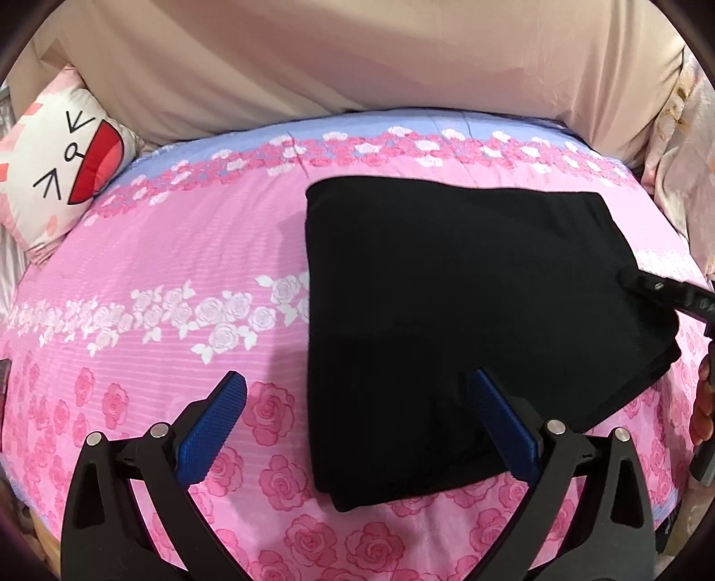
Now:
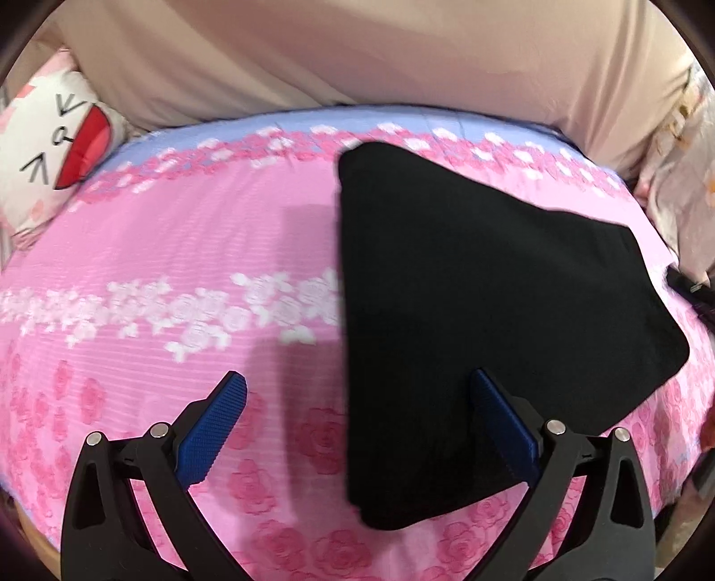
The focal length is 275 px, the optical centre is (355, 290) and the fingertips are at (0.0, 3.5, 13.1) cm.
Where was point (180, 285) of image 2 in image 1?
[204, 289]
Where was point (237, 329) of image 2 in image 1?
[264, 328]
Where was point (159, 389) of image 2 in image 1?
[186, 390]
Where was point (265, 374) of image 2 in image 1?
[293, 370]
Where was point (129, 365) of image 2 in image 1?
[154, 368]
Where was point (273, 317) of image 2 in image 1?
[300, 315]
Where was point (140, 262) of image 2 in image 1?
[162, 269]
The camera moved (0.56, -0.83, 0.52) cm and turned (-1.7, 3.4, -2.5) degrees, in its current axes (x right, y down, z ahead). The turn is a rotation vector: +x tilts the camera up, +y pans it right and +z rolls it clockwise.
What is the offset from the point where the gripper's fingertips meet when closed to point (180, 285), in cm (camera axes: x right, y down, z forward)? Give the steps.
Match in image 1: (204, 289)
Lens distortion: large, but it mostly cancels out here
Corrected for the turn = (204, 289) rotated by (1.7, -3.4, 2.5) degrees = (182, 273)
Disparity in y = 273 − 285 = -12 px
Pixels from centre = 273 − 290 = -17 px
Depth = (focal length × move down − pixels from centre × move ahead) / disparity = (275 × (-0.83) − (-17) × 0.52) / (-12) = (-228.25 − (-8.84)) / (-12) = -219.41 / (-12) = 18.3 cm
Right of the camera ≈ -13.7 cm
Down from the camera ≈ -0.4 cm
Offset = (right, down, depth) − fingertips = (-13.7, -0.4, 18.3) − (0.0, 3.5, 13.1) = (-13.7, -3.9, 5.2) cm
Between the fingers? no
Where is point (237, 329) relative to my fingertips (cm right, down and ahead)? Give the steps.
Match in image 1: (264, 328)
Lens distortion: too large to triangulate
Depth by eye ≈ 16.9 cm
Right of the camera ≈ -7.8 cm
Down from the camera ≈ 2.6 cm
Offset = (right, down, depth) − fingertips = (-7.8, 2.6, 16.9) − (0.0, 3.5, 13.1) = (-7.8, -0.9, 3.8) cm
Between the fingers? no
